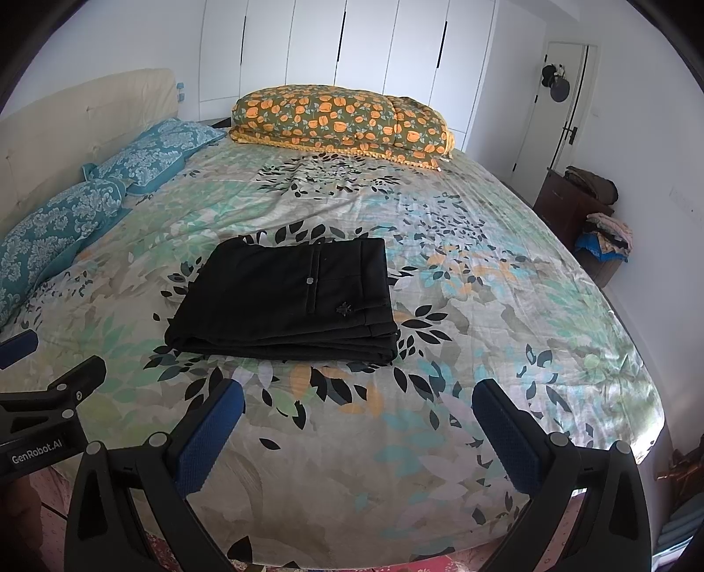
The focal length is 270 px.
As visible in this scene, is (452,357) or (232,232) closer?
(452,357)

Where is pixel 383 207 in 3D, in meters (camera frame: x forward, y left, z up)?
(0.661, -0.068, 0.243)

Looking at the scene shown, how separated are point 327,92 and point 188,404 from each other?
1162mm

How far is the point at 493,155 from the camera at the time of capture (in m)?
2.36

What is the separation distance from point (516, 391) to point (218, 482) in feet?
1.29

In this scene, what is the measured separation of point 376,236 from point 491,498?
0.51 m

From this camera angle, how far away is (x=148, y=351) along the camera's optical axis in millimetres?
300

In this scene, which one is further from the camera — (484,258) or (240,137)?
(240,137)

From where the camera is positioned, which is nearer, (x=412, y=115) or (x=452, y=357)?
(x=452, y=357)

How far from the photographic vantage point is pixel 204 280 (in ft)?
1.24

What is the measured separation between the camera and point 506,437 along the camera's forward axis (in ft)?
0.23

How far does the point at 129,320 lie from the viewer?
33.2cm

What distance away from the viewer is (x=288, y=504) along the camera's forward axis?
204 millimetres

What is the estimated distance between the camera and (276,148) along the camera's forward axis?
3.300 feet

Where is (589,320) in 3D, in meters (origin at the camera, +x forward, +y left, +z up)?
(0.451, -0.535, -0.041)

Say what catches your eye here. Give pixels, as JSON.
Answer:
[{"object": "white door", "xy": [553, 106]}]

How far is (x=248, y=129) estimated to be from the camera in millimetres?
892

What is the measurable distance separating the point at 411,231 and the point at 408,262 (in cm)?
12.2
